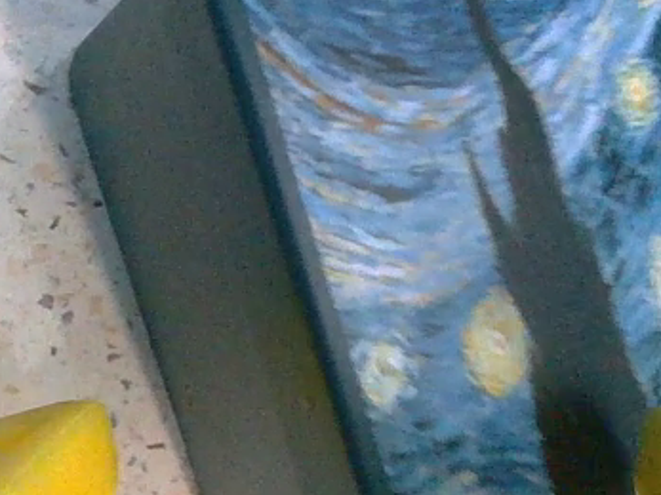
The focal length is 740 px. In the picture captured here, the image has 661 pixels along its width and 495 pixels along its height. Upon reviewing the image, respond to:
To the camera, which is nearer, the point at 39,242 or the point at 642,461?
the point at 642,461

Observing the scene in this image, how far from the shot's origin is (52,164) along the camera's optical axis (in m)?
0.132

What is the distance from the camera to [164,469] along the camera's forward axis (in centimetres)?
14.3

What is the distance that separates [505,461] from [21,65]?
0.335 ft

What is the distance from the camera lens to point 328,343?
7.7 cm

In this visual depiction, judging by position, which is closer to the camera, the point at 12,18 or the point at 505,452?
the point at 505,452

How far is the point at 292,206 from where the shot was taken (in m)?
0.075

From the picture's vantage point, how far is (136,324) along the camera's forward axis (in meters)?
0.140

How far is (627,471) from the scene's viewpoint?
97 millimetres

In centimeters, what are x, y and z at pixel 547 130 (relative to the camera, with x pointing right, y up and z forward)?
(2.7, 1.5, 9.1)

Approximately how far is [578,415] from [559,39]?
0.156 ft

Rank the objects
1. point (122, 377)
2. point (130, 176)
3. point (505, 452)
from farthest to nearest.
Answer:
point (122, 377)
point (130, 176)
point (505, 452)

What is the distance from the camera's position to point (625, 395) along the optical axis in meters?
0.097

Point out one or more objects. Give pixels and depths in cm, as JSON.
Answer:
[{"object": "blue-and-yellow swirl-printed box", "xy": [612, 134], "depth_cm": 9.7}]

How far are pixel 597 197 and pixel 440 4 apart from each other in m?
0.033

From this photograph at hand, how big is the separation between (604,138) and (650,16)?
2.1 centimetres

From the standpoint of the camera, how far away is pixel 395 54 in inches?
3.17

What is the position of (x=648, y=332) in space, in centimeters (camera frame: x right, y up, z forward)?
(4.3, -1.1, 10.0)
